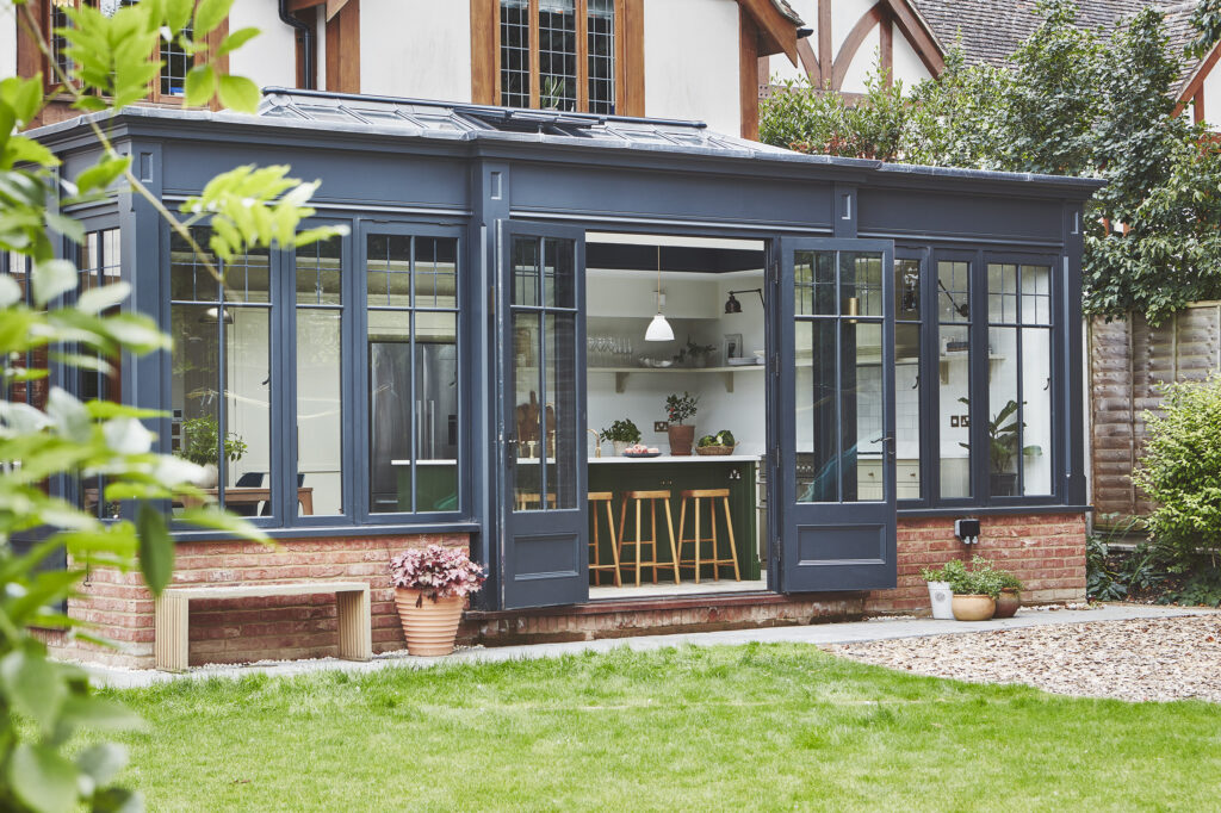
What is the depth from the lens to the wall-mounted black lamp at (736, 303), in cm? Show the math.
Opposite edges: (725, 306), (765, 302)
Physical span across the line of sight: about 39.0 cm
Span in pixels = sqrt((765 - 725)^2 + (306 - 302)^2) = 40 px
Focal length: about 1430 px
Distance from the camera = focal length * physical span / span in pixels = 1430 * 39.0 / 40 = 1394.2 cm
